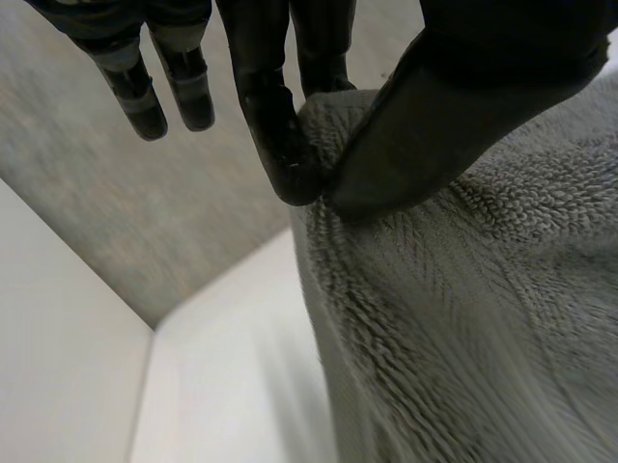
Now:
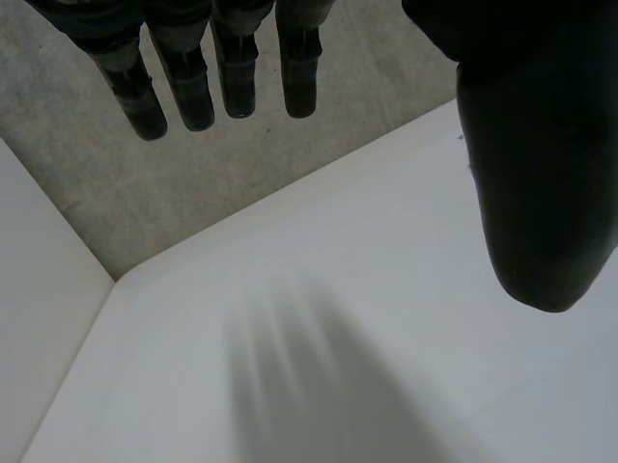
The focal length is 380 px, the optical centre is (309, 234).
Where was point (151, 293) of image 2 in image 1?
[198, 342]
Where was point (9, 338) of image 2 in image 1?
[77, 414]
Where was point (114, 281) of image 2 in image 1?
[152, 329]
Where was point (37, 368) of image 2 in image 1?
[107, 440]
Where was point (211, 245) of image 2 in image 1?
[248, 283]
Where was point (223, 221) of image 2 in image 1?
[253, 255]
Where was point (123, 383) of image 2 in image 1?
[199, 448]
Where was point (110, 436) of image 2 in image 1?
out of view
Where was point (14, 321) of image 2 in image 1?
[78, 396]
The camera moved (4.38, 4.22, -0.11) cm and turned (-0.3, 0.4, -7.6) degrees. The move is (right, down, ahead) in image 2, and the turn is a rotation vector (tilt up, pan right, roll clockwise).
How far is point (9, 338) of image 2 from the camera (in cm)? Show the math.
Match in image 1: (77, 414)
Lens distortion: small
Corrected for the turn = (77, 414) rotated by (0.3, -0.4, 7.6) degrees = (52, 380)
Disparity in x = 52 - 9 = 43 px
Pixels from centre = 52 - 309 = -257 px
Depth = (focal length × move right - pixels from centre × move ahead) / disparity = (380 × 4.38 - (-257) × (-0.11)) / 43 = (1664.4 - 28.27) / 43 = 1636.13 / 43 = 38.0 cm
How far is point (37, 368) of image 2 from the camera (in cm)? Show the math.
Match in image 1: (107, 440)
Lens distortion: small
Corrected for the turn = (107, 440) rotated by (0.3, -0.4, 7.6) degrees = (79, 410)
Disparity in x = 79 - 37 = 42 px
Pixels from centre = 79 - 309 = -230 px
Depth = (focal length × move right - pixels from centre × move ahead) / disparity = (380 × 4.38 - (-230) × (-0.11)) / 42 = (1664.4 - 25.3) / 42 = 1639.1 / 42 = 39.0 cm
